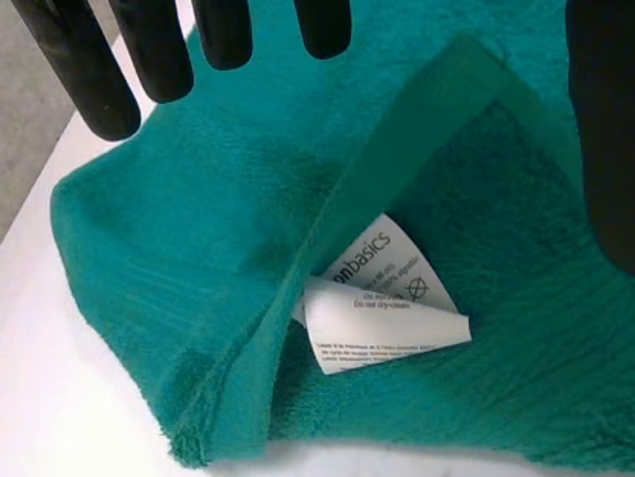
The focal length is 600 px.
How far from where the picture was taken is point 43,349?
445mm

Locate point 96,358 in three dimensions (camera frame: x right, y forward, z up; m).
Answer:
(-0.137, 0.375, -0.075)

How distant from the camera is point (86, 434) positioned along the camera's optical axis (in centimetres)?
34.5

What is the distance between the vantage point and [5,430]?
43.2 cm

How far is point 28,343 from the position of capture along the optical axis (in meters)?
0.472

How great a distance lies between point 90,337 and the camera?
395 mm

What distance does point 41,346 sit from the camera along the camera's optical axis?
450mm

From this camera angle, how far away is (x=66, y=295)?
1.500 feet

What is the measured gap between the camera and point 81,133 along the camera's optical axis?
1.972 feet

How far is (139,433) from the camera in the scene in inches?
12.00
